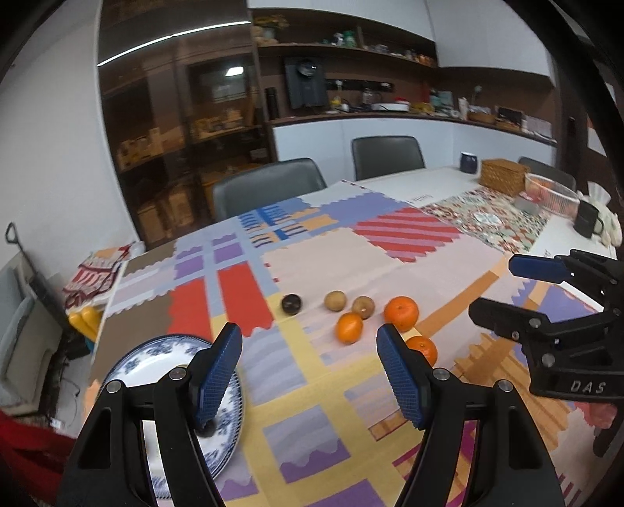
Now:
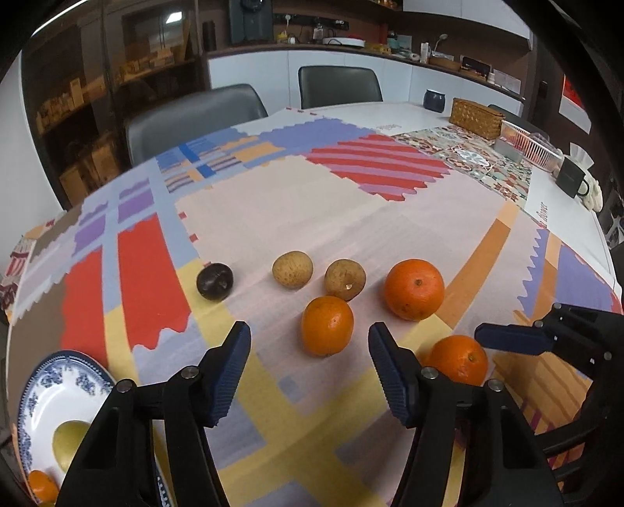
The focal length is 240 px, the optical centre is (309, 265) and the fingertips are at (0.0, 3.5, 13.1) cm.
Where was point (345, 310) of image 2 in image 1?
[358, 319]
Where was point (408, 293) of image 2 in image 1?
[393, 313]
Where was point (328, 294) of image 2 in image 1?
[353, 314]
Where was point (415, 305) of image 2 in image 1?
[397, 320]
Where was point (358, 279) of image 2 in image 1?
[369, 306]
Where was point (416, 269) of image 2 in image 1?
[401, 301]
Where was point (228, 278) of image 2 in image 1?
[299, 303]
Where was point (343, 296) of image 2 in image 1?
[361, 315]
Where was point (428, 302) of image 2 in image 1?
[405, 319]
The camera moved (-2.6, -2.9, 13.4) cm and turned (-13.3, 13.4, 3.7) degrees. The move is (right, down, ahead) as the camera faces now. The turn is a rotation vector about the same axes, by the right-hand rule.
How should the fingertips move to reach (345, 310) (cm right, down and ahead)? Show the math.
Same point in image 1: (358, 319)
Lens distortion: small
Without the rotation = (358, 319) rotated by (13.3, -13.4, -3.7) degrees = (302, 260)
Shift in y = 260 - 310 = -50 px
Pixels from centre = 260 - 265 = -5 px
Depth = (focal length × move down - pixels from centre × move ahead) / shift = (240 × (-2.9) - (-5) × 13.4) / (-50) = (-696 - (-67)) / (-50) = -629 / (-50) = 12.6 cm
Right of the camera = (x - centre x) × depth / focal length = (345 - 309) × 12.6 / 240 = 1.9 cm
Down from the camera = (y - centre y) × depth / focal length = (310 - 265) × 12.6 / 240 = 2.4 cm
From the fingertips = (right, down, depth) - fingertips = (1.9, 2.4, 12.6) - (0.0, 3.5, 13.1) = (1.9, -1.1, -0.5) cm
Would the fingertips close on that exact spot? maybe
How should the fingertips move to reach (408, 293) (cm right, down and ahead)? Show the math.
Same point in image 1: (393, 313)
Lens distortion: small
Without the rotation = (393, 313) rotated by (13.3, -13.4, -3.7) degrees = (334, 252)
Shift in x = 334 - 408 = -74 px
Pixels from centre = 334 - 309 = 25 px
Depth = (focal length × move right - pixels from centre × move ahead) / shift = (240 × (-2.6) - 25 × 13.4) / (-74) = (-624 - 335) / (-74) = -959 / (-74) = 13.0 cm
Right of the camera ≈ 5.7 cm
Down from the camera ≈ 1.6 cm
From the fingertips = (right, down, depth) - fingertips = (5.7, 1.6, 13.0) - (0.0, 3.5, 13.1) = (5.7, -1.9, -0.1) cm
Would the fingertips close on that exact spot? no
